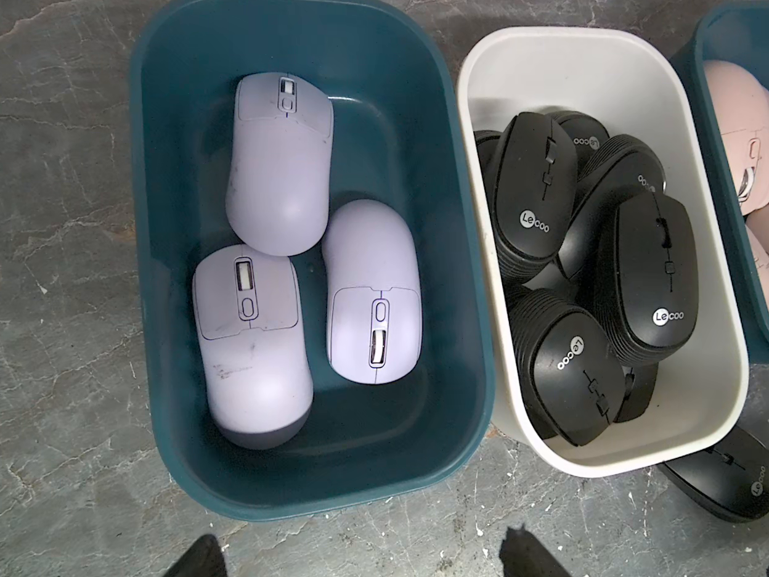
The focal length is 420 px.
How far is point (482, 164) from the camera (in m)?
0.26
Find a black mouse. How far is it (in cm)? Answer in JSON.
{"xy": [726, 477], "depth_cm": 28.9}
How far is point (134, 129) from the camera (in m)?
0.19
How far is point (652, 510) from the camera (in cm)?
30.0
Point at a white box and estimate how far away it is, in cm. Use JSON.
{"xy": [533, 69], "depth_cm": 27.4}
